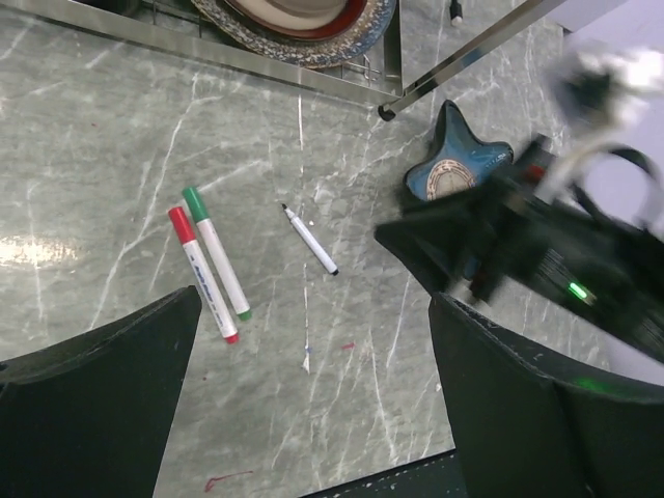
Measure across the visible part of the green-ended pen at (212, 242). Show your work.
True span ≈ 12.2 cm
Endpoints: (188, 188), (246, 319)
Span in pixels = √((246 − 188)² + (319 − 188)²) = 143 px
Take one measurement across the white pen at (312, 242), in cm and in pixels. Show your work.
True span ≈ 8.9 cm
Endpoints: (282, 204), (337, 274)
Span in pixels = √((337 − 282)² + (274 − 204)²) = 89 px
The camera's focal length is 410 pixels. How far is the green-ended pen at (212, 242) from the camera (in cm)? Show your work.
Depth = focal length × true span ÷ span in pixels = 410 × 12.2 ÷ 143 = 35.0 cm
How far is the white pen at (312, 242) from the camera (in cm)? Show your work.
Depth = focal length × true span ÷ span in pixels = 410 × 8.9 ÷ 89 = 41.0 cm
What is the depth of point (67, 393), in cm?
7.6
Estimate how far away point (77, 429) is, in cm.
7.9
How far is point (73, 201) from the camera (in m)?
0.302
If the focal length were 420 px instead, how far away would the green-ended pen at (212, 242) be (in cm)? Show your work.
Depth = focal length × true span ÷ span in pixels = 420 × 12.2 ÷ 143 = 35.8 cm
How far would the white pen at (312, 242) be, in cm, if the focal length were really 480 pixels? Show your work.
Depth = focal length × true span ÷ span in pixels = 480 × 8.9 ÷ 89 = 48.0 cm
